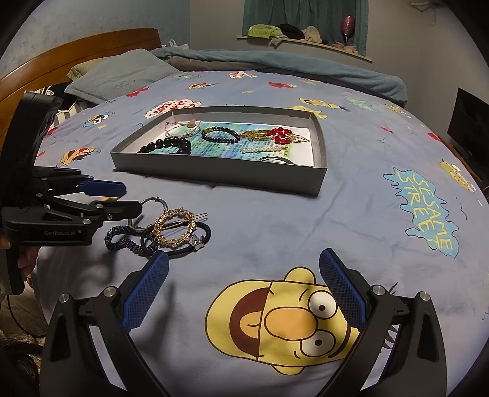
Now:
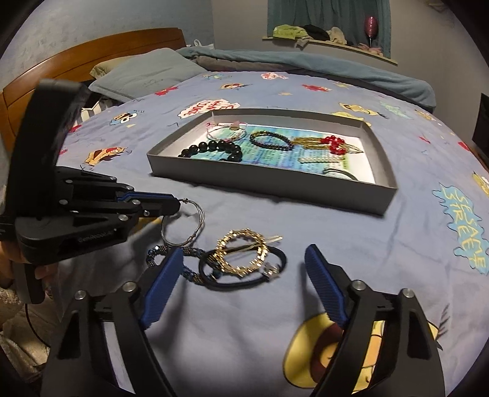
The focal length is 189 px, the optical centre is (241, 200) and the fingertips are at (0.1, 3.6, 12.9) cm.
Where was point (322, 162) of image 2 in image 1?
[264, 152]
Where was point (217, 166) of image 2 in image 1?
[166, 159]
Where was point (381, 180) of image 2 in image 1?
[317, 164]
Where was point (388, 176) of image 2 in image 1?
[322, 158]
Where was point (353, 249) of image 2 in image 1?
[278, 226]
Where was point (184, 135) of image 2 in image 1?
[145, 134]
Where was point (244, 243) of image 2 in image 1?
[177, 220]
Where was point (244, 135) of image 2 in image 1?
[198, 132]
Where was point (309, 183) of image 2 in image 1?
[244, 169]
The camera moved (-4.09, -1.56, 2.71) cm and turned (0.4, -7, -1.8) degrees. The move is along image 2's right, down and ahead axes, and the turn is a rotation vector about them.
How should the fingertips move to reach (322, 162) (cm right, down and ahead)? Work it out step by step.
In image 1: (264, 152)
Lens distortion: too large to triangulate
Depth by eye ≈ 22.7 cm
Right of the camera ≈ 10.6 cm
Down from the camera ≈ -4.9 cm
From the fingertips = (right, down, depth) − fingertips = (10.6, -4.9, 22.7) − (0.1, 3.6, 12.9) = (10.5, -8.5, 9.8) cm
Would closing now pinch that exact spot? no
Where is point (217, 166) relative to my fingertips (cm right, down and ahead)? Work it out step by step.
In image 1: (166, 159)
Lens distortion: too large to triangulate
Depth by eye ≈ 18.7 cm
Right of the camera = (x − centre x) × depth ÷ focal length = (217 − 241) × 18.7 ÷ 189 = -2.4 cm
Down from the camera = (y − centre y) × depth ÷ focal length = (166 − 200) × 18.7 ÷ 189 = -3.4 cm
From the fingertips = (right, down, depth) − fingertips = (-2.4, -3.4, 18.7) − (0.1, 3.6, 12.9) = (-2.5, -7.0, 5.8) cm
Would closing now pinch that exact spot? no
